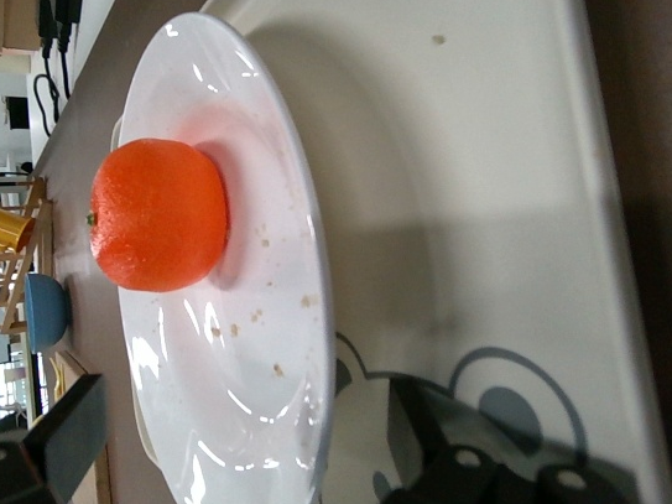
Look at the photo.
- Compute the x-y correction (end-effector frame, no approach) needed to point the gripper at the orange. A rough figure will do. Tell me briefly.
- Shift 40 millimeters left and 53 millimeters up.
- Forward distance along the gripper's axis, fingertips to the white plate seen at (233, 354)? A rough figure will do. Tell me briefly.
- 59 millimeters forward.
- In this picture, how far from the camera is the orange? A rough figure will do. Tell me briefly.
- That's 196 millimeters.
- Horizontal alignment with the white plate seen at (233, 354) requires moving which way, left or right? Tell me briefly.
- Left.
